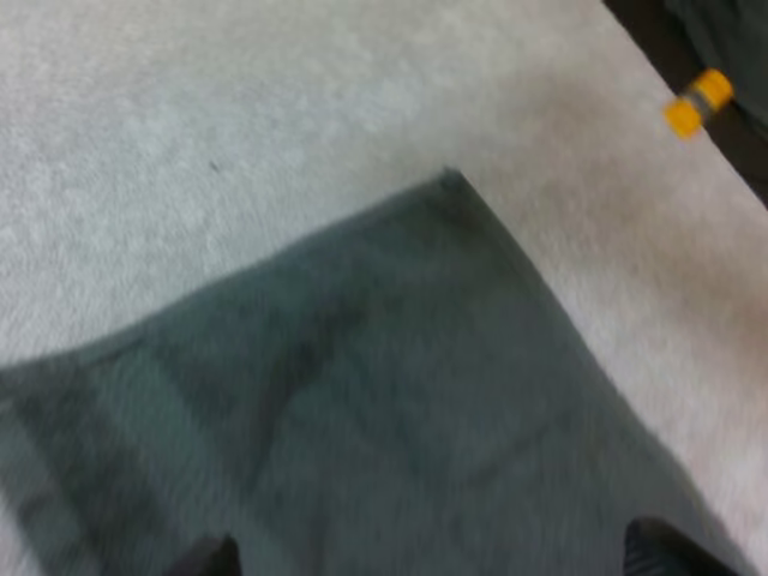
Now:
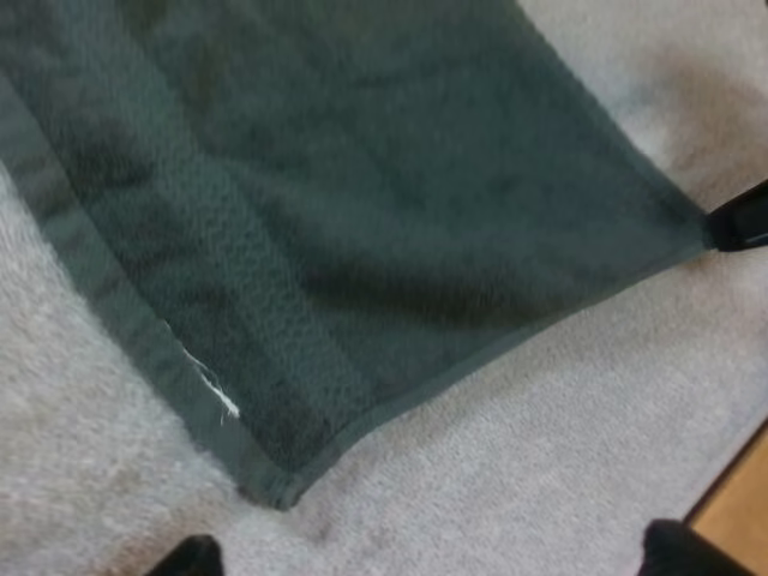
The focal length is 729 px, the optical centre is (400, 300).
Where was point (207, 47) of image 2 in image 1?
[313, 488]
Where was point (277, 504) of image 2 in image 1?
out of view
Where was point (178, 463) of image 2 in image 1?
out of view
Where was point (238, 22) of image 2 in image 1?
[340, 448]
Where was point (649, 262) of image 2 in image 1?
out of view
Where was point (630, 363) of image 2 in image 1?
out of view
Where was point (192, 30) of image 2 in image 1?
[298, 472]
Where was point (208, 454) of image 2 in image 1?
out of view
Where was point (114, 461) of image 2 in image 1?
out of view
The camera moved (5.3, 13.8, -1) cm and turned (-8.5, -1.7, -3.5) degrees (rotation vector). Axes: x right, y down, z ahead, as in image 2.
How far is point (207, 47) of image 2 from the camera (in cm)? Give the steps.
Match in image 1: (313, 488)
Lens distortion: small
Corrected for the turn = (313, 488) rotated by (8.5, 1.7, 3.5) degrees = (329, 371)
Shift in y = 371 - 47 = 324 px
Pixels from centre = 371 - 300 = 71 px
Depth = (focal length · move down - pixels from centre · move ahead) / shift = (729 · 13.8 - 71 · (-1)) / 324 = (10060.2 - (-71)) / 324 = 10131.2 / 324 = 31.3 cm
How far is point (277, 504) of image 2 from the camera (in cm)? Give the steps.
Match in image 1: out of view, so can't triangulate
Estimated depth ≈ 27.7 cm
